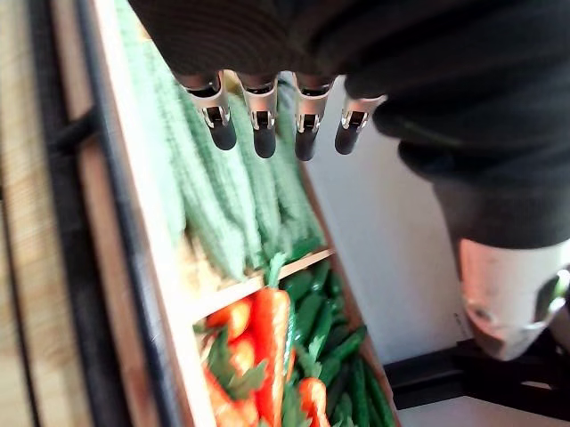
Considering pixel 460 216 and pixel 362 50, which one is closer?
pixel 362 50

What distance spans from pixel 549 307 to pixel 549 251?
40 mm

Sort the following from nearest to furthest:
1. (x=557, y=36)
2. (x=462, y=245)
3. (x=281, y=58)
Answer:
(x=557, y=36), (x=281, y=58), (x=462, y=245)

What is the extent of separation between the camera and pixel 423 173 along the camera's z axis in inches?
2.94

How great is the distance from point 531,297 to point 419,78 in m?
0.091

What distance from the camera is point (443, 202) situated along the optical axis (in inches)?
3.09

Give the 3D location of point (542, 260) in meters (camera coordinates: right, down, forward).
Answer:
(0.073, 0.011, 0.079)

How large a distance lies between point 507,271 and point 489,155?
5.1 cm

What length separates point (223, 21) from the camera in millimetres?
60

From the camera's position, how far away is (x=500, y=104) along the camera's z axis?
0.050 meters

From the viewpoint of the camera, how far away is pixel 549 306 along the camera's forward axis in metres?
0.097

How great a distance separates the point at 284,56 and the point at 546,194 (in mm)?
70

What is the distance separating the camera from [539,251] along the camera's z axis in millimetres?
75

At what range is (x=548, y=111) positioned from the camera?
0.049 m

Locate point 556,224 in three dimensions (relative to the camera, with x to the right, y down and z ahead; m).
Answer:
(0.067, 0.001, 0.068)

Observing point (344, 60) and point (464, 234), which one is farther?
point (464, 234)

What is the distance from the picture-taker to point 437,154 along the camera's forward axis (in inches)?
2.75

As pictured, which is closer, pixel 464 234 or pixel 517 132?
pixel 517 132

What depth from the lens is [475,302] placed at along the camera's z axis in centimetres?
10.8

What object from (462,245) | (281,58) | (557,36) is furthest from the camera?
(462,245)

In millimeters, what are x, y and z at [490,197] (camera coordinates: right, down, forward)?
(49, -6, 67)

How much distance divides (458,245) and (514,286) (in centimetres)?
2.2
